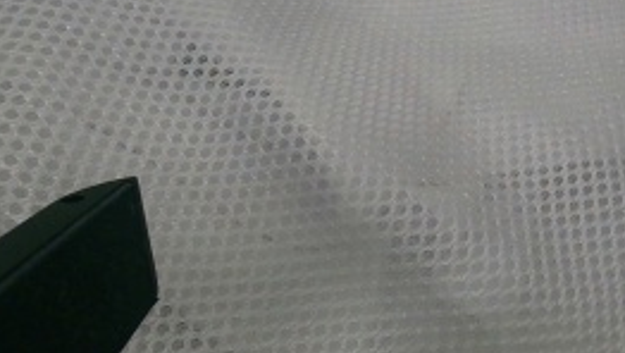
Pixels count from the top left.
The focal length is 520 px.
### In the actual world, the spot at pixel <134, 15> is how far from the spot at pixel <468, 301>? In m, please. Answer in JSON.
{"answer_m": 0.137}

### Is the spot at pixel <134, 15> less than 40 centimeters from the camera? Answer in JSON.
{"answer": true}

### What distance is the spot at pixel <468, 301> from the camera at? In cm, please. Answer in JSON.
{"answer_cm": 14.3}

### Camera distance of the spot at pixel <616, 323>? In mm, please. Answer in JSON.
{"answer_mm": 143}

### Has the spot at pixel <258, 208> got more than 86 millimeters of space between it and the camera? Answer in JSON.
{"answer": true}

